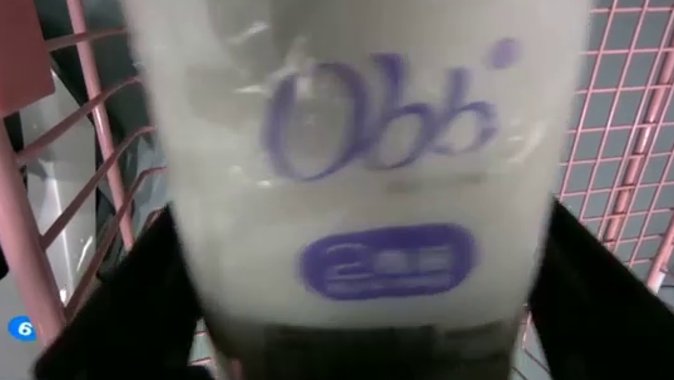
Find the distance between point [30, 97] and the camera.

0.099 m

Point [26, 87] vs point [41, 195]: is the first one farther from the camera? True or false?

False

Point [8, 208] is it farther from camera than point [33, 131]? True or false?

False

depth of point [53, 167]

0.558 m

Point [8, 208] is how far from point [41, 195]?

0.589 m

